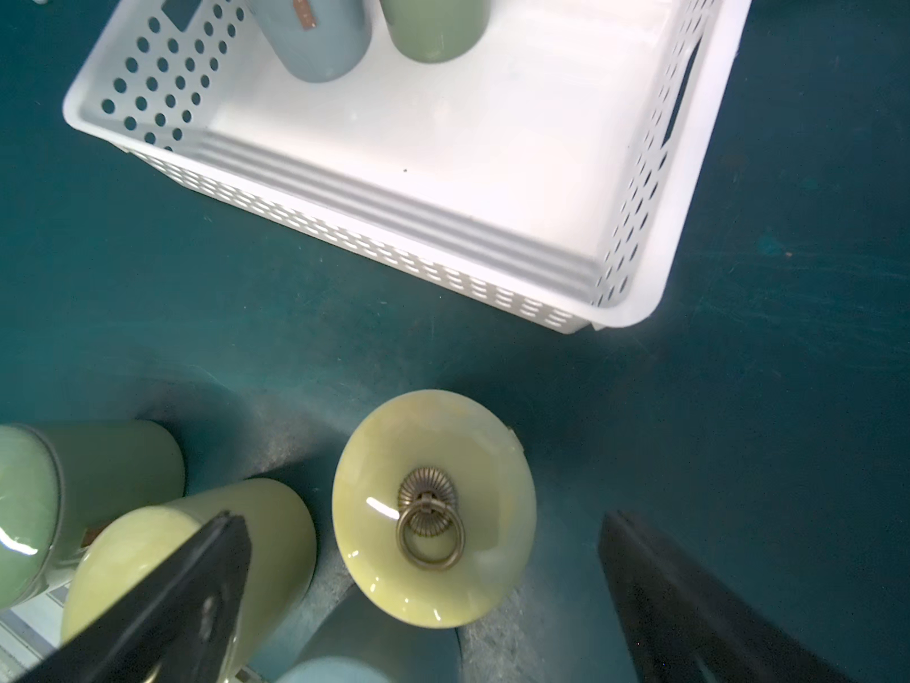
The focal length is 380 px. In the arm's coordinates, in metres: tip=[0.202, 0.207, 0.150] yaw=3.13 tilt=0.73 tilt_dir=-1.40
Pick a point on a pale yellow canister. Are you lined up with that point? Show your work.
Pale yellow canister: at (431, 508)
Where the gripper would land, going straight down: (437, 510)
Offset right in the image ≈ -0.003 m
Offset up in the image ≈ 0.001 m
Image right, in the arm's axes = (cos(yaw), sin(yaw)) = (cos(3.13), sin(3.13)) = (-1.000, 0.012)
Image up, in the arm's axes = (-sin(yaw), cos(yaw)) = (-0.012, -1.000)
Move = offset right × image right + offset up × image up = -0.003 × (-1.000, 0.012) + 0.001 × (-0.012, -1.000) = (0.003, -0.001) m
Target = tip + move = (0.202, 0.207) + (0.003, -0.001) = (0.205, 0.206) m
Length of the move = √(0.003² + (-0.001)²) = 0.003 m
Lined up (within 0.02 m)? 0.003 < 0.02, so yes
